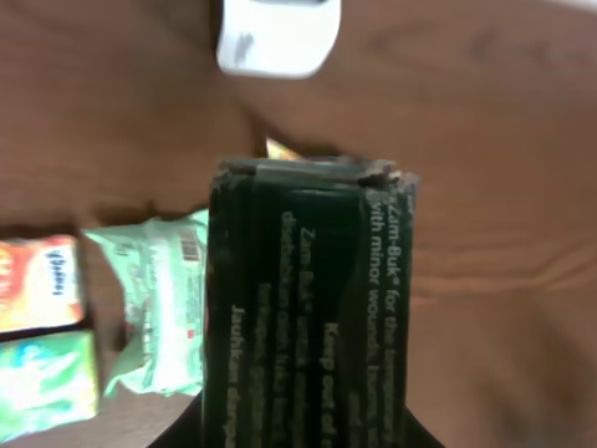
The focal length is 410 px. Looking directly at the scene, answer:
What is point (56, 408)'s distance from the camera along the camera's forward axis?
0.23 meters

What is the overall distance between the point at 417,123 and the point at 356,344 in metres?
0.36

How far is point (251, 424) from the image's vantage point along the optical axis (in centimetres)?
6.1

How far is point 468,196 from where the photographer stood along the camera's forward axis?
401 millimetres

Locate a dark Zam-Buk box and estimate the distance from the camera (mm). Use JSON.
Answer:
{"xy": [307, 286], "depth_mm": 62}

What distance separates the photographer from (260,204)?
61 millimetres

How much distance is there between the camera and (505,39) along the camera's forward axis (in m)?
0.45

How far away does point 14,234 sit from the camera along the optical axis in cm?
25.6

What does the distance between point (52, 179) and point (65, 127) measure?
1.49 inches

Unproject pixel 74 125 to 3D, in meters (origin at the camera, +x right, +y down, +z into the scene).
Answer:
(-0.156, -0.069, 0.277)

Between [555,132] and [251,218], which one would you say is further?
[555,132]

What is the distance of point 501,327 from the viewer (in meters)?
0.40

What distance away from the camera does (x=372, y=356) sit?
6.2 cm

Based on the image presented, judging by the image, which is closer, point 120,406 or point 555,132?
point 120,406

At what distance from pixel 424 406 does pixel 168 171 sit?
0.29 metres

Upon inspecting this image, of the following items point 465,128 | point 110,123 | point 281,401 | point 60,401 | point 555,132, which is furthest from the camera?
point 555,132

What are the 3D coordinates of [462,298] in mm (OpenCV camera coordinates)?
(155, 70, 384)

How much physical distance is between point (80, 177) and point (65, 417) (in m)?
0.15
